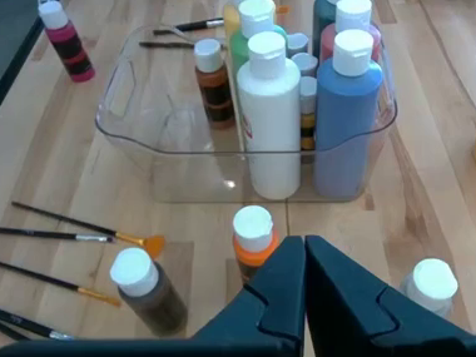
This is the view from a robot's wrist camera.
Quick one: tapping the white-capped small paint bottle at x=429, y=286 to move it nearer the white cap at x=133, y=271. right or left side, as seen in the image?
Right
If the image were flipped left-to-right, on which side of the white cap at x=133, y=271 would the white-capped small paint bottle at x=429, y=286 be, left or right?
Left
